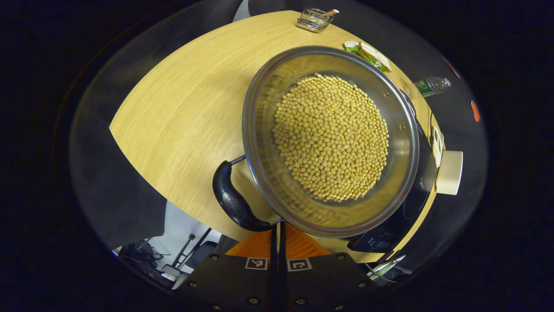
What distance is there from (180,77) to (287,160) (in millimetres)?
250

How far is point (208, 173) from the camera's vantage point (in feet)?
0.56

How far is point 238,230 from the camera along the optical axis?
17.7cm

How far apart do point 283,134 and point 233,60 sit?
0.18 metres

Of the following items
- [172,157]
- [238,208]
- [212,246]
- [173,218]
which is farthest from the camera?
[173,218]

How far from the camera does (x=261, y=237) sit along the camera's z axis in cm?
10.6

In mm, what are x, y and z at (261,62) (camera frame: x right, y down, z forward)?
(-27, -188, 184)

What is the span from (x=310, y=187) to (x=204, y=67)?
0.28 meters

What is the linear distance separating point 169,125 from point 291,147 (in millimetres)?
191

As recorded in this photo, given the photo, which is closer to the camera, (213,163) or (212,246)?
(213,163)

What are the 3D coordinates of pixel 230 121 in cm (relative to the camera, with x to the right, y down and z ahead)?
(-6.5, -5.7, 17.7)

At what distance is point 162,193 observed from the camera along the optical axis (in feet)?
0.52

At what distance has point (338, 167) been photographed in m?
0.18

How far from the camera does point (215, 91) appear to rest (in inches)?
6.77

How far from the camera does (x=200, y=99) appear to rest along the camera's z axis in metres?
0.17

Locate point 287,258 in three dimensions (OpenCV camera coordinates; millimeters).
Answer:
(7, 82, 73)

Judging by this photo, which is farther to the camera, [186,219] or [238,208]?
[186,219]

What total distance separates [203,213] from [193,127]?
0.15 meters

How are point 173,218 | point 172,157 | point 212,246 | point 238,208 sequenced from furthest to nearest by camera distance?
point 173,218 → point 212,246 → point 172,157 → point 238,208

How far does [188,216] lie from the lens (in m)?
0.89

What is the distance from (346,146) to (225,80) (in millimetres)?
219

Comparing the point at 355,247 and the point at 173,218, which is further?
the point at 173,218

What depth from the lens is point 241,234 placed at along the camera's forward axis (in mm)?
177
